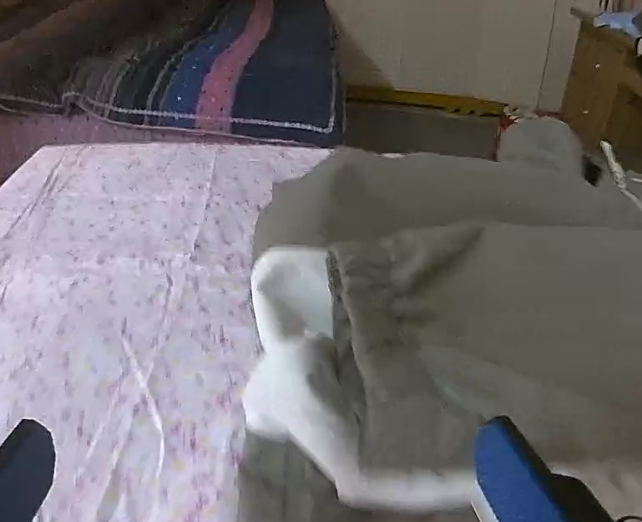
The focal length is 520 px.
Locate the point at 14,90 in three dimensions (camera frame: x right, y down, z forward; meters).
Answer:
(-0.822, -0.480, 1.178)

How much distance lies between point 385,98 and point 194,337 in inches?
97.45

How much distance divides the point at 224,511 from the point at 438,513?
0.282ft

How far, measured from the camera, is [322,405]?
0.190 metres

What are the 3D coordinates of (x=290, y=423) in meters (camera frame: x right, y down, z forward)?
(-0.011, 0.063, 0.194)

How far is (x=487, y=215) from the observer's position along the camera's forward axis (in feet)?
1.018

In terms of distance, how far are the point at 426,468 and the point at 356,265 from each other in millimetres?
90

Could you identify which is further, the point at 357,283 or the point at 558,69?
the point at 558,69

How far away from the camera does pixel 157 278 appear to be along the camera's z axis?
30.2 centimetres

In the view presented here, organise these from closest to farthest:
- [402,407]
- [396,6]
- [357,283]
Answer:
[402,407] → [357,283] → [396,6]

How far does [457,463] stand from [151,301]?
19.0 centimetres

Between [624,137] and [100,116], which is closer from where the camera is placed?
[100,116]

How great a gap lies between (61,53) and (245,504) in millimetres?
1574

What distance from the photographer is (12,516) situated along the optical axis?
74 millimetres

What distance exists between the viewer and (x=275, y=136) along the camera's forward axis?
116.9cm

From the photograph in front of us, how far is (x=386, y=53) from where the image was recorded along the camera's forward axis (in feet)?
7.899

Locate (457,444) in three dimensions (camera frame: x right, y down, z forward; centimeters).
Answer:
(5.2, 6.7, 17.8)

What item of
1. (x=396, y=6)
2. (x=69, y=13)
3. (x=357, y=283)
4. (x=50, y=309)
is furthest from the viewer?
(x=396, y=6)

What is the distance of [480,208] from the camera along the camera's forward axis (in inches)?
12.33

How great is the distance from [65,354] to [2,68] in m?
1.462

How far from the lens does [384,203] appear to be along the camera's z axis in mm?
281

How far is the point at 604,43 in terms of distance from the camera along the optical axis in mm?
1586

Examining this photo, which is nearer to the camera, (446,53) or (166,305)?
(166,305)
